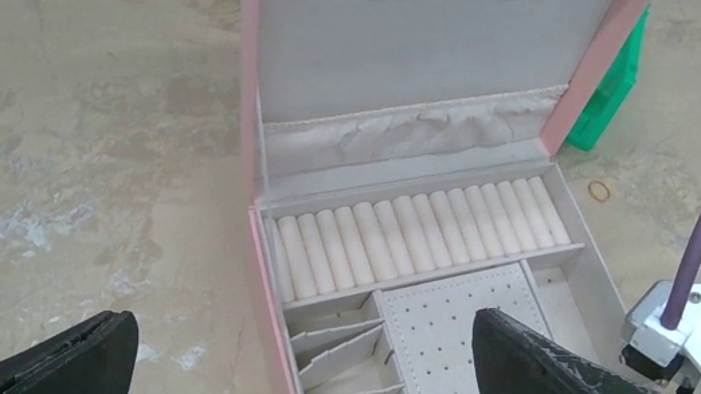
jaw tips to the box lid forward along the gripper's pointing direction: 211mm
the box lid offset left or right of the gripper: 63mm right
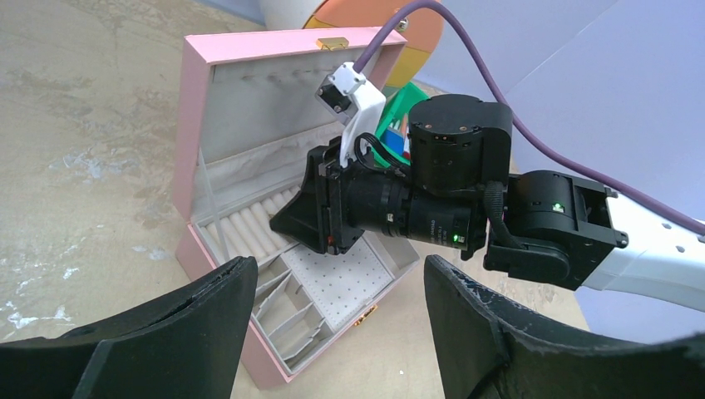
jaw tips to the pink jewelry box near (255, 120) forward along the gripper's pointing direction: 185mm
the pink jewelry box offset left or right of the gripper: 82mm left
